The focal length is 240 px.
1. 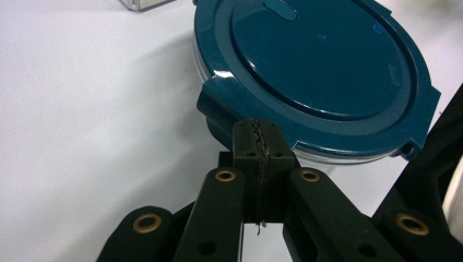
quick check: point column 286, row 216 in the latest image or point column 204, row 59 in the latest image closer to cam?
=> point column 286, row 216 in the latest image
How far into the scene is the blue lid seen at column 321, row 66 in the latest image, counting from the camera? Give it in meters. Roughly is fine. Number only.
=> 0.12
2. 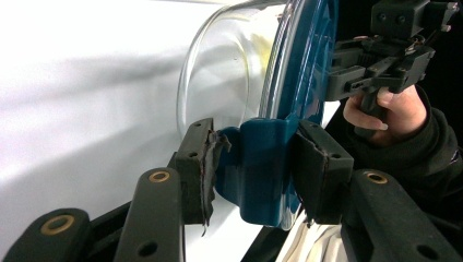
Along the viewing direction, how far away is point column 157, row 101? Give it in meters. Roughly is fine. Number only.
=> 0.20
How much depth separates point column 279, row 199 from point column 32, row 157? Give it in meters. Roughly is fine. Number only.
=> 0.03
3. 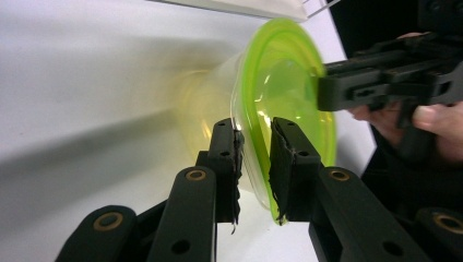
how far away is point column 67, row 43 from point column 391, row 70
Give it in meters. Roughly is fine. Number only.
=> 0.19
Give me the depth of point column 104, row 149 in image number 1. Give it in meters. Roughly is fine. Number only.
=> 0.15
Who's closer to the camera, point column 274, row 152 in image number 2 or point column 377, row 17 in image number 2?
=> point column 274, row 152 in image number 2
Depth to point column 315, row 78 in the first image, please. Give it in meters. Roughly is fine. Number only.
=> 0.11
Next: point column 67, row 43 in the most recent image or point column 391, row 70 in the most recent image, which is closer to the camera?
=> point column 67, row 43 in the most recent image
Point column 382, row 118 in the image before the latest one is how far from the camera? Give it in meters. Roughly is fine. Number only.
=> 0.27
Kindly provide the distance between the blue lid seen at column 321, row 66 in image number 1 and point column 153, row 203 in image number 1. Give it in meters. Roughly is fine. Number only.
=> 0.12
